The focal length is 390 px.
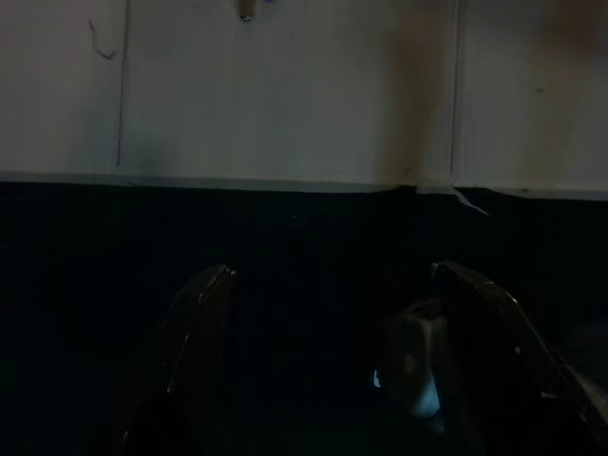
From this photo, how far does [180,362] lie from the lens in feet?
0.228

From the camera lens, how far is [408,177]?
0.552m

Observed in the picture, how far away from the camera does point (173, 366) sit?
6.8 cm
